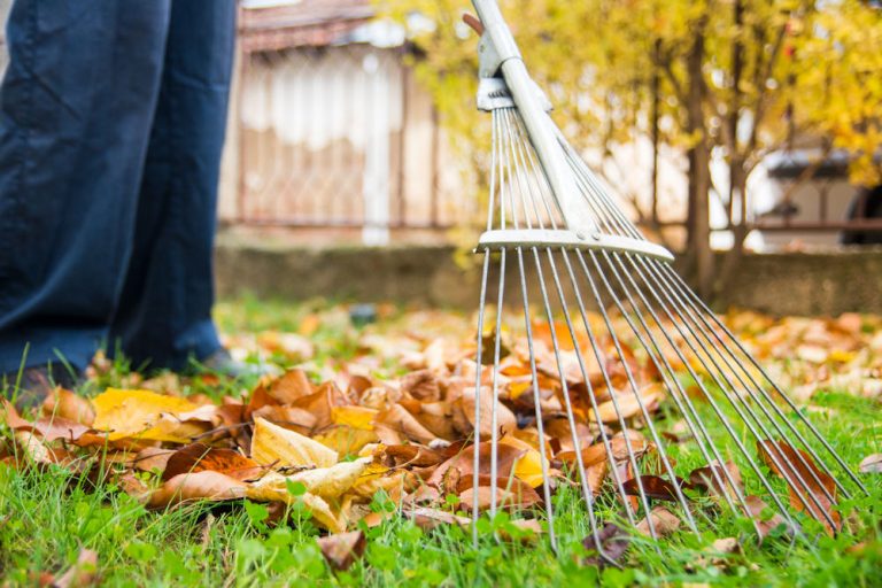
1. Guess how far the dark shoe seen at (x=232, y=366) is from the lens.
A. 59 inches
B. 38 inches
A.
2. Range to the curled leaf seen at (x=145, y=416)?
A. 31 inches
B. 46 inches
B.
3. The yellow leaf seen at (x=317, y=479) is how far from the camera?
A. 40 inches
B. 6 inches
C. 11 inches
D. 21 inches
A.
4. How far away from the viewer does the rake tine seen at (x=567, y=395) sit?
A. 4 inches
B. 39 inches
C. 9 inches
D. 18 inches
B.
